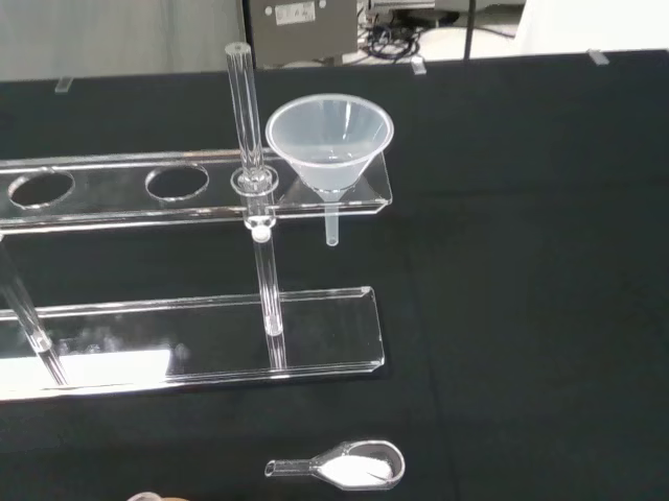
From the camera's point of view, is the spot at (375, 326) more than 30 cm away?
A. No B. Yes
B
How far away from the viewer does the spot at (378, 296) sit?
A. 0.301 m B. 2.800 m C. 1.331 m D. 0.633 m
D
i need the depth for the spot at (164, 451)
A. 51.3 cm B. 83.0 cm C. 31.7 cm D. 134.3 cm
A
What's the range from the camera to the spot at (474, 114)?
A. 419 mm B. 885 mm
B
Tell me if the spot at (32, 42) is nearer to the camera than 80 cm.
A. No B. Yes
A
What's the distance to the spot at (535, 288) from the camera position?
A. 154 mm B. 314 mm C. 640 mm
C
